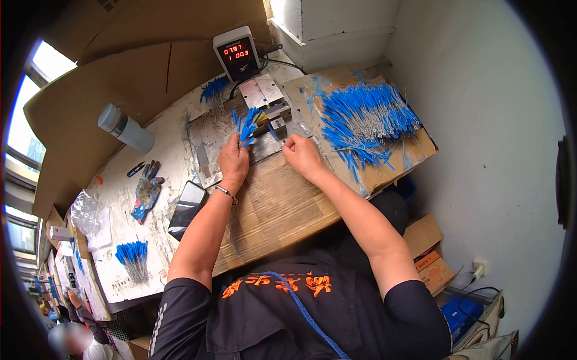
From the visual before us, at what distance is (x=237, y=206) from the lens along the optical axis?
1.440ft

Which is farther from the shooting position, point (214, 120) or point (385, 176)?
point (214, 120)

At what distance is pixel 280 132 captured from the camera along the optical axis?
45.3 cm

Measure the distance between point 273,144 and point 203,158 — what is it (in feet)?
0.649

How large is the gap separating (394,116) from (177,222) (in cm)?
62.9

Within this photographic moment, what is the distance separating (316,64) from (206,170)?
469 mm

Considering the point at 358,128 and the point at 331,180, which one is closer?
the point at 331,180

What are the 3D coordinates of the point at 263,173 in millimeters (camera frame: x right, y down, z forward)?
(-67, -23, 452)

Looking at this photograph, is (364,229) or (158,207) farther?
(158,207)

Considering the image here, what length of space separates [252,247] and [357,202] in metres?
0.260

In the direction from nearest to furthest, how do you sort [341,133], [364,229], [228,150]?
[364,229], [228,150], [341,133]

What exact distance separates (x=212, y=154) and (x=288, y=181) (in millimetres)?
219

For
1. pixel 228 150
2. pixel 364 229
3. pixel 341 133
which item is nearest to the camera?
pixel 364 229

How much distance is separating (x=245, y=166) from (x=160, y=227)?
331 mm

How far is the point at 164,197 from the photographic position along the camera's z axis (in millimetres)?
459

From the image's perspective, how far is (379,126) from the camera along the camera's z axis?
0.402 m

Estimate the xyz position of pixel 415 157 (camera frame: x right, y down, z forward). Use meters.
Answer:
(0.366, -0.074, 0.448)

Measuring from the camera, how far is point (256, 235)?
0.422 m

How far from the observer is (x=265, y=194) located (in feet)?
1.447

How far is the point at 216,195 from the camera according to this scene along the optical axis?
368mm

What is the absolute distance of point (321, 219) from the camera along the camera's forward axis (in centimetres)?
42.2

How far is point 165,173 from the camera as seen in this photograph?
0.478m

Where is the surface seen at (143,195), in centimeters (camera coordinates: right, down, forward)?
(-47.0, 4.1, 45.4)
